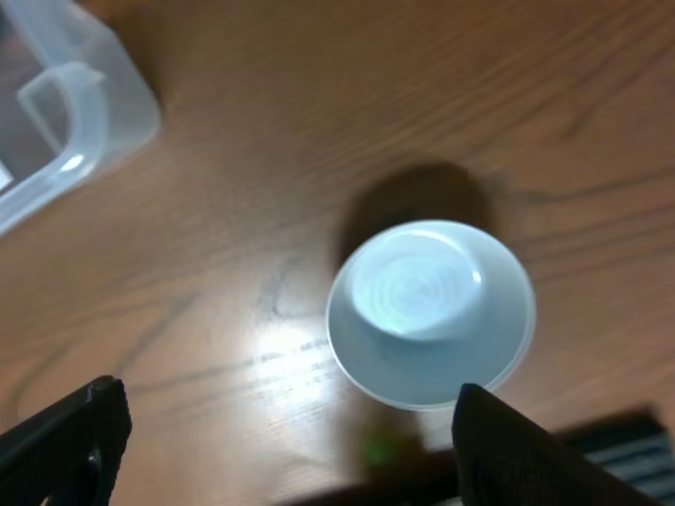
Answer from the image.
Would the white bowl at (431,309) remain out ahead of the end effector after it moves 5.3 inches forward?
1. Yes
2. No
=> 1
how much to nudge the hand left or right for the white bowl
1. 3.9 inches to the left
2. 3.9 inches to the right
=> 2
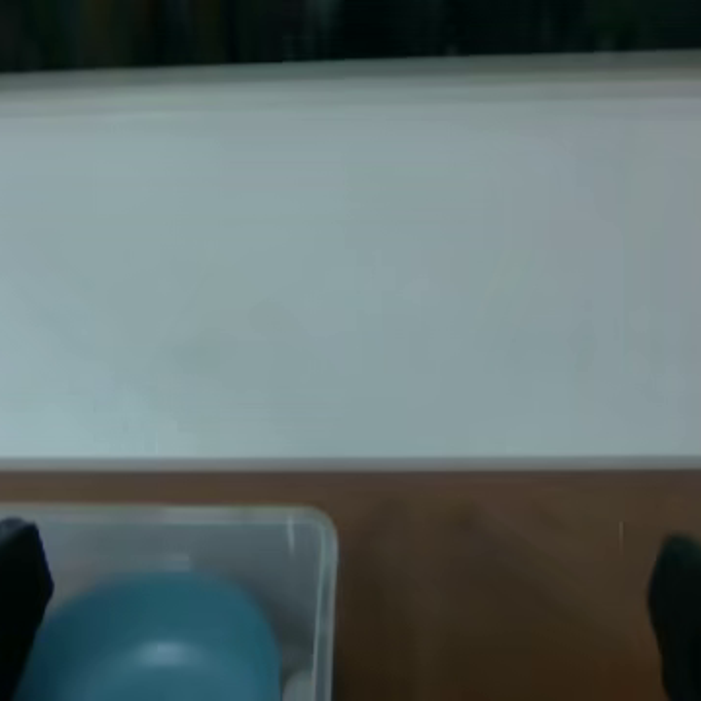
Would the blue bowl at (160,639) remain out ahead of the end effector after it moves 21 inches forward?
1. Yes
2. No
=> 2
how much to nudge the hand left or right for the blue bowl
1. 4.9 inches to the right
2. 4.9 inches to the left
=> 2
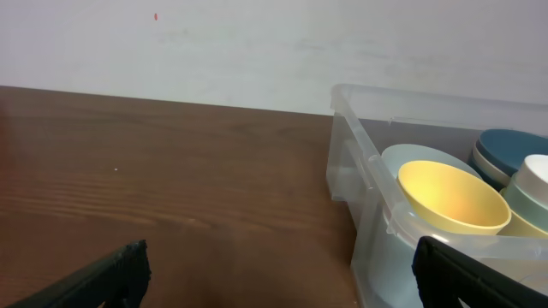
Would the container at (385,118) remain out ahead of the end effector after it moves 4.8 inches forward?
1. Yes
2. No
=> 1
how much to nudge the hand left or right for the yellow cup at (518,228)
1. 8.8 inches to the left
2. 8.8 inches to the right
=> 2
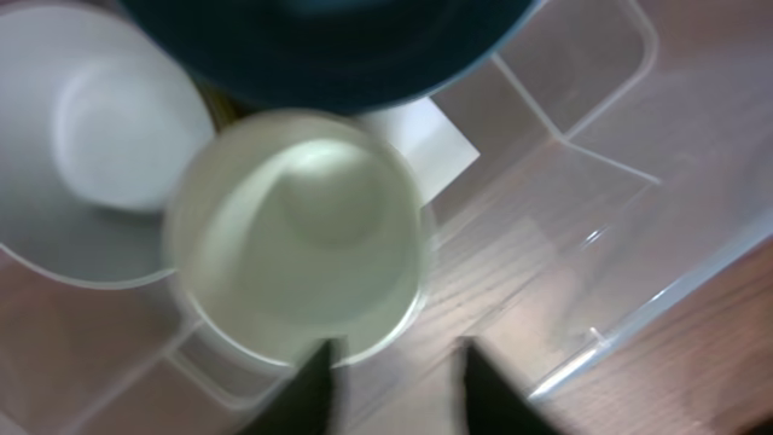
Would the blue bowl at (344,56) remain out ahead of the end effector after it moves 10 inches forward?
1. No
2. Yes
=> 1
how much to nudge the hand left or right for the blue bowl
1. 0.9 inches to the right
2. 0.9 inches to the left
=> 2
